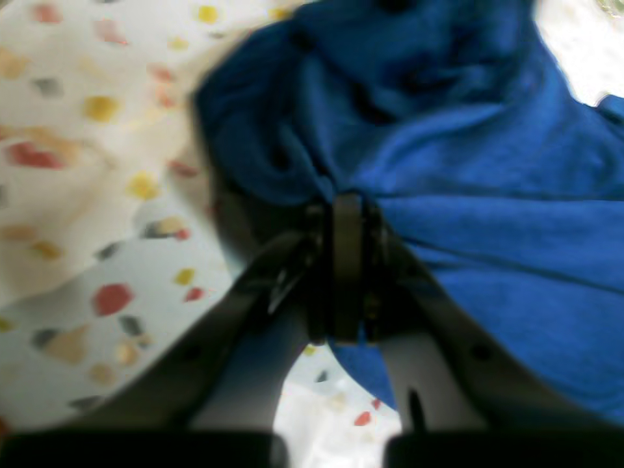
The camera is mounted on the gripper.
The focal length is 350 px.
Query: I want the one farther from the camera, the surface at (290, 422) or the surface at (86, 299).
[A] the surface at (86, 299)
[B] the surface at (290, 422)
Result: [B]
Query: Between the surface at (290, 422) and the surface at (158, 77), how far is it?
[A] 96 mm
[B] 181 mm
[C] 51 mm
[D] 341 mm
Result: [B]
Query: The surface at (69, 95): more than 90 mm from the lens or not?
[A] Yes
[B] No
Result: [A]
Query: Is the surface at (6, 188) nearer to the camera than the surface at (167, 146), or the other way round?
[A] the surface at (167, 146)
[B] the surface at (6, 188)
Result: [B]
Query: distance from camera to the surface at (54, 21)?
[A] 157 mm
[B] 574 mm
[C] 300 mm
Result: [A]
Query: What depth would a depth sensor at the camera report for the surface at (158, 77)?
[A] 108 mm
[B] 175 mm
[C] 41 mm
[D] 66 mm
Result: [B]
